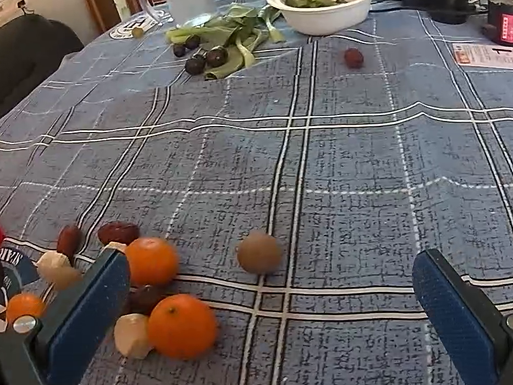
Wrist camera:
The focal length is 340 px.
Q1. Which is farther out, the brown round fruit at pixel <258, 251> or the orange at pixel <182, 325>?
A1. The brown round fruit

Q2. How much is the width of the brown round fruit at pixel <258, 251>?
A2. Around 24 millimetres

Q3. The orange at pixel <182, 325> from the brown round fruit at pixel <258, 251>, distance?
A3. Around 55 millimetres

